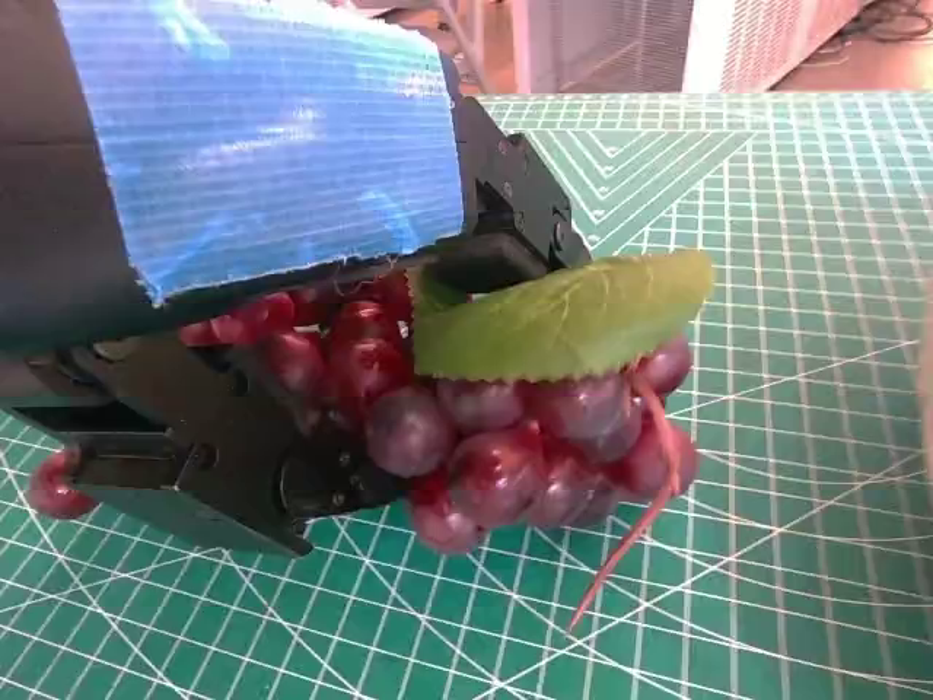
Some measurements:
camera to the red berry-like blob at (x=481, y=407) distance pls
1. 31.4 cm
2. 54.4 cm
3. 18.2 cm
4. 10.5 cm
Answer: 4. 10.5 cm
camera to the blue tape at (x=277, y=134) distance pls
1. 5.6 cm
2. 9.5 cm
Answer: 1. 5.6 cm
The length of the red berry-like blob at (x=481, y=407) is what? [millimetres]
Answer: 15 mm
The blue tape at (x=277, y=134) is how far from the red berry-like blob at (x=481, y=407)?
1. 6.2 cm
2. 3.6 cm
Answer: 1. 6.2 cm
